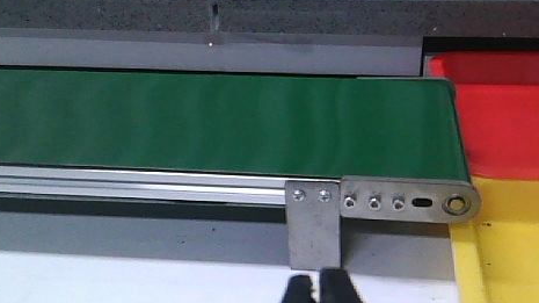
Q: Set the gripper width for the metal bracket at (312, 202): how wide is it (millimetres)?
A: Something like 32 millimetres.
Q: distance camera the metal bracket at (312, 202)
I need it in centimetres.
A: The depth is 34.4 centimetres.
